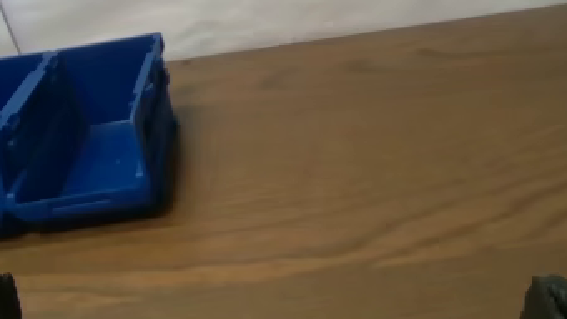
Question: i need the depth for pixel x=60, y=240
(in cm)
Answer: 38.5 cm.

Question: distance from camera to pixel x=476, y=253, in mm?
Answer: 328 mm.

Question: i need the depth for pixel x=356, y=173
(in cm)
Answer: 40.4 cm.

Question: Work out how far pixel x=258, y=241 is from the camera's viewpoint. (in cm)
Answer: 36.0 cm.

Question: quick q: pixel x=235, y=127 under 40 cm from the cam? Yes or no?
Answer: No.

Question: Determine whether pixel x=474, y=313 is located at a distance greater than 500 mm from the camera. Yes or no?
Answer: No.

